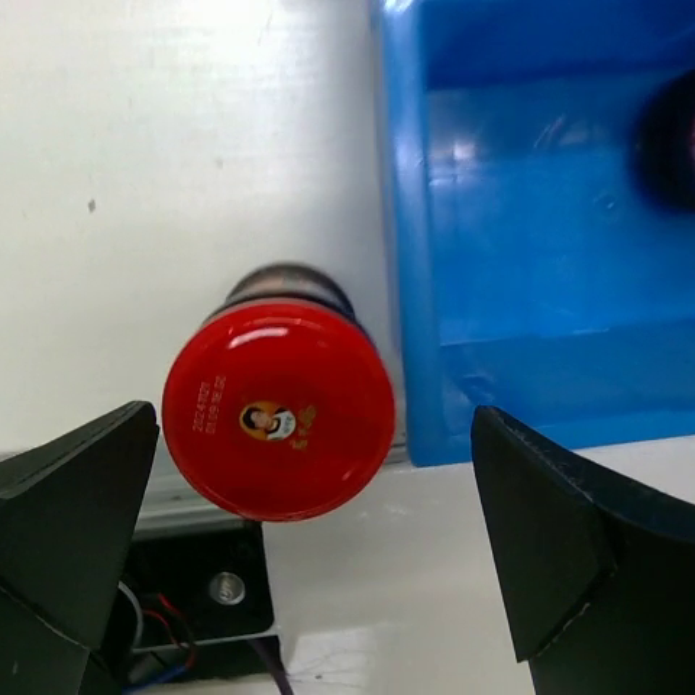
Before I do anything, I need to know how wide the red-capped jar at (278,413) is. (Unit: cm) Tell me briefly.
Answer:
It's about 6.3 centimetres across.
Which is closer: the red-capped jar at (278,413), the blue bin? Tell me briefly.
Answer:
The red-capped jar, by the look of it.
